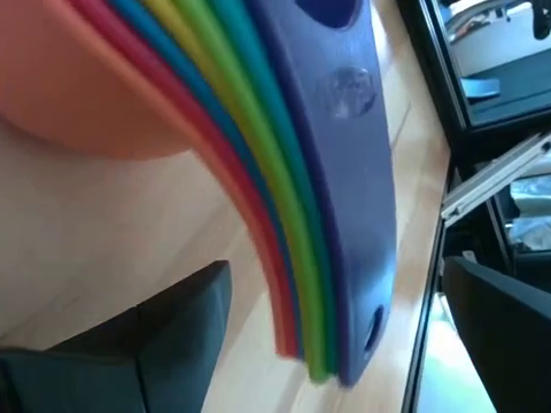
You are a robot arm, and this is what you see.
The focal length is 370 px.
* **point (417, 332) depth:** 11.1 inches
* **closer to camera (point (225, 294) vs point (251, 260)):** point (225, 294)
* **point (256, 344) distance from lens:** 5.5 inches
